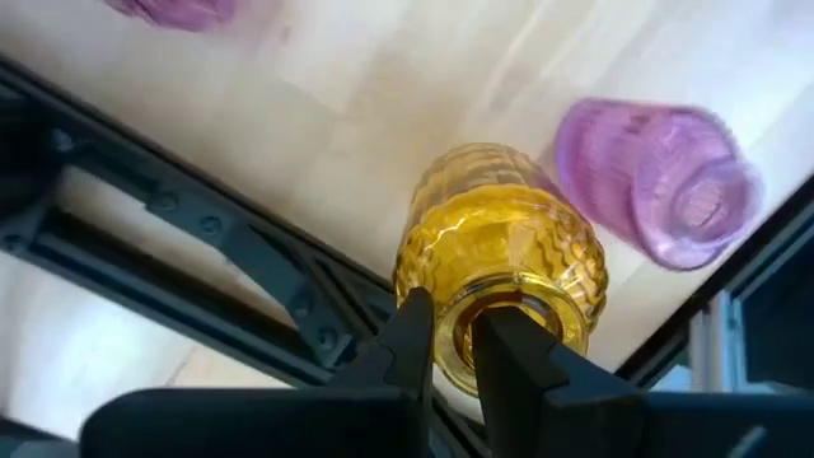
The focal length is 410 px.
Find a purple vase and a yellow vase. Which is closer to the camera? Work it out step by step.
Purple vase: pixel (656, 177), depth: about 14.7 cm
Yellow vase: pixel (501, 248), depth: about 10.1 cm
Comparison: 10.1 < 14.7
Closer to the camera: yellow vase
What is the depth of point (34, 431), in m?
0.266
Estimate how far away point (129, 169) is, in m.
0.184
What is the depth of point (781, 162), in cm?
23.3
